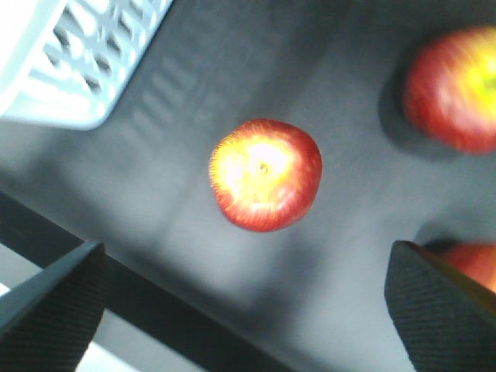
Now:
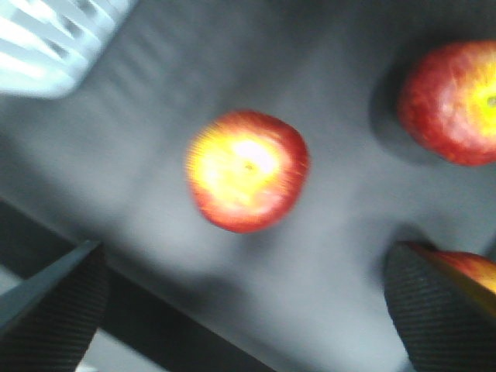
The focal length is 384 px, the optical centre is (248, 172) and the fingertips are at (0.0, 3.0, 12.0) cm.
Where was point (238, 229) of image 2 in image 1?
[259, 228]
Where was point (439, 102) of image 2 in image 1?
[437, 93]
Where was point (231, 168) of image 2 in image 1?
[247, 170]
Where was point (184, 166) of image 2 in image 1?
[209, 173]
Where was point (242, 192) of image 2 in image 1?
[260, 191]
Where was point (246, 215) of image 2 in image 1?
[265, 214]
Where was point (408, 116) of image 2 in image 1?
[413, 112]
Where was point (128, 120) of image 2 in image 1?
[156, 142]
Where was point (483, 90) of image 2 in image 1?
[478, 76]
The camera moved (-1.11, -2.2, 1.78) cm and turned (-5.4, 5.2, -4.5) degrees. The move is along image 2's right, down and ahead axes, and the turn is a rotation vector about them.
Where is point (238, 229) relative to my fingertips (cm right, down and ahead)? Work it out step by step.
Match in image 1: (259, 228)
Lens distortion: small
With the camera's turn undone = (259, 228) rotated by (5.4, -5.2, 4.5) degrees = (221, 191)
Disparity in y = 191 - 229 = -38 px
Pixels from centre = 191 - 172 = 19 px
Depth = (focal length × move down - pixels from centre × move ahead) / disparity = (384 × (-2.2) - 19 × 1.78) / (-38) = (-844.8 - 33.82) / (-38) = -878.62 / (-38) = 23.1 cm
Right of the camera = (x - centre x) × depth / focal length = (238 - 248) × 23.1 / 384 = -0.6 cm
Down from the camera = (y - centre y) × depth / focal length = (229 - 172) × 23.1 / 384 = 3.4 cm
Offset = (right, down, depth) - fingertips = (-0.6, 3.4, 23.1) - (0.0, 3.0, 12.0) = (-0.6, 0.4, 11.1) cm
Would the fingertips close on that exact spot? no
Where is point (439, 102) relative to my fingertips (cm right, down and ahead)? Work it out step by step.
Match in image 1: (437, 93)
Lens distortion: small
With the camera's turn undone = (437, 93) rotated by (5.4, -5.2, 4.5) degrees = (406, 72)
Disparity in x = 406 - 439 = -33 px
Pixels from centre = 406 - 248 = 158 px
Depth = (focal length × move right - pixels from centre × move ahead) / disparity = (384 × (-1.11) - 158 × 1.78) / (-33) = (-426.24 - 281.24) / (-33) = -707.48 / (-33) = 21.4 cm
Right of the camera = (x - centre x) × depth / focal length = (439 - 248) × 21.4 / 384 = 10.6 cm
Down from the camera = (y - centre y) × depth / focal length = (102 - 172) × 21.4 / 384 = -3.9 cm
Offset = (right, down, depth) - fingertips = (10.6, -3.9, 21.4) - (0.0, 3.0, 12.0) = (10.6, -6.9, 9.4) cm
Would the fingertips close on that exact spot? no
